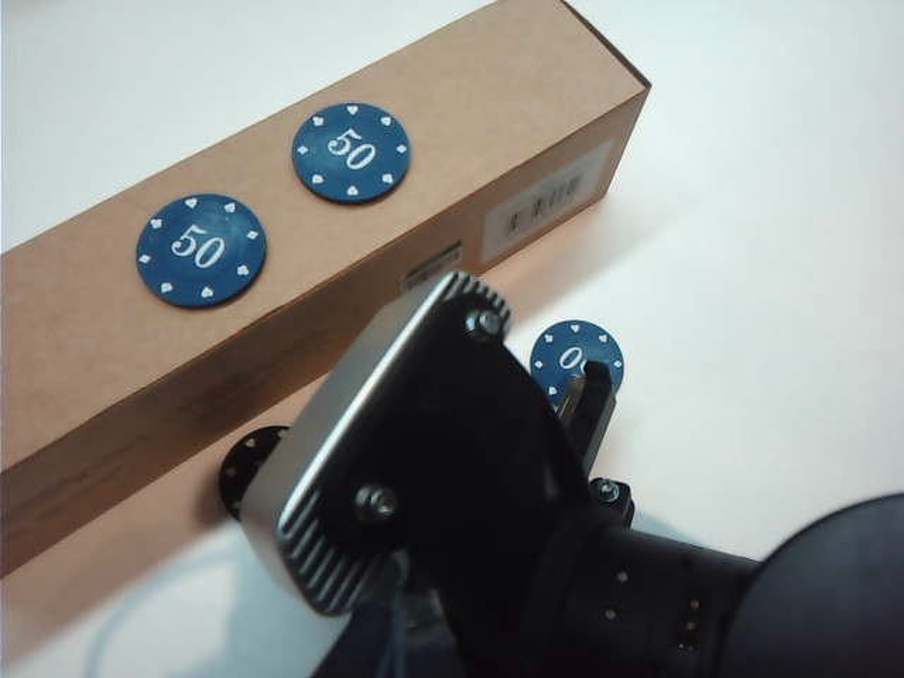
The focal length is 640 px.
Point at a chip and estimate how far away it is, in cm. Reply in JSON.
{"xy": [349, 149], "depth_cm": 21.4}
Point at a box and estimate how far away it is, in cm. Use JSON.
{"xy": [516, 105], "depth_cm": 22.6}
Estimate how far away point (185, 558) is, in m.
0.233
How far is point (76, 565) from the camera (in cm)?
23.1
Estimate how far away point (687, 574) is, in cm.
14.9
